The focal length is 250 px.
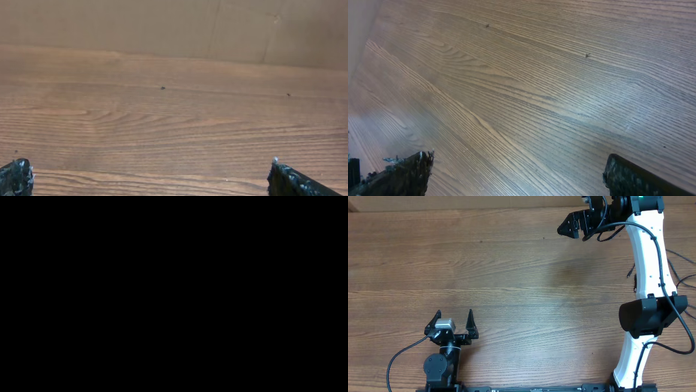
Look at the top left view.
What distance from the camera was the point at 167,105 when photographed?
1.416 ft

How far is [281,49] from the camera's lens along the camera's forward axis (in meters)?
0.639

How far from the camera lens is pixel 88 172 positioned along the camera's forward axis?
289 mm

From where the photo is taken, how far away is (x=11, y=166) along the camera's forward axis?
79mm

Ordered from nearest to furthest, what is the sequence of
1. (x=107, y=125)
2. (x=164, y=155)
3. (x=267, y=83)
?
(x=164, y=155) < (x=107, y=125) < (x=267, y=83)

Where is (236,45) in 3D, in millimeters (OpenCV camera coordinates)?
(158, -133, 623)

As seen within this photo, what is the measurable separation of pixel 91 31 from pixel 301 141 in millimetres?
490

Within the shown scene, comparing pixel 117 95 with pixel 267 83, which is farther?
pixel 267 83

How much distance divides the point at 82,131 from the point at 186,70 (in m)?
0.290

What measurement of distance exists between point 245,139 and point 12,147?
1.075 ft

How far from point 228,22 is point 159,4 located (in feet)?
0.565

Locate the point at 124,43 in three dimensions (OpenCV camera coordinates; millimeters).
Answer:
(-123, -134, 594)

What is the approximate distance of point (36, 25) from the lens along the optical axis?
0.550m

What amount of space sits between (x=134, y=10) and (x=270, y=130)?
0.384m

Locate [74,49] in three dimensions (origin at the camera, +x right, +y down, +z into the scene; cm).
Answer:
(-24.4, -11.8, 57.8)

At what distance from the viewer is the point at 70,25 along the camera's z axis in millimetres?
557

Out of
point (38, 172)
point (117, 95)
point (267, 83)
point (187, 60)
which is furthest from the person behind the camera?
point (187, 60)

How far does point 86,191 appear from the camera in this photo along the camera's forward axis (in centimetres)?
26.8

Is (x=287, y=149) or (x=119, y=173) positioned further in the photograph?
(x=287, y=149)

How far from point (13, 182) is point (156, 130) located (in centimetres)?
29.6

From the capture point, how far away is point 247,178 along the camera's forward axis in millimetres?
320

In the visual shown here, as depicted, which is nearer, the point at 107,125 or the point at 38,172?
the point at 38,172

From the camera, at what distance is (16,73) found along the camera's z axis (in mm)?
453
